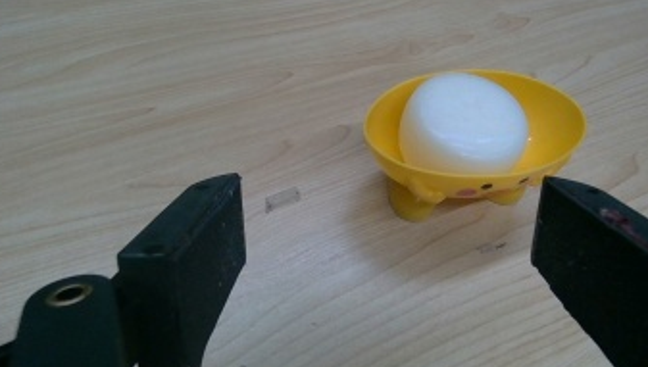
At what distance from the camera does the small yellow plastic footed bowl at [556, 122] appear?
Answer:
Close to 23.3 cm.
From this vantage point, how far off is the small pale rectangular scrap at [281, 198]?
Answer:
25.0 cm.
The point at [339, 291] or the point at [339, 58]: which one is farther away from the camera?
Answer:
Probably the point at [339, 58].
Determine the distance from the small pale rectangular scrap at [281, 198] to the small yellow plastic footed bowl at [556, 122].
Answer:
Straight line: 16.7 cm.
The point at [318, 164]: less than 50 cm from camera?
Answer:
Yes
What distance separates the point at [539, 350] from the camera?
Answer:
Close to 20.7 cm.
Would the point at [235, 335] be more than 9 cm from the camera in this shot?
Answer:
Yes
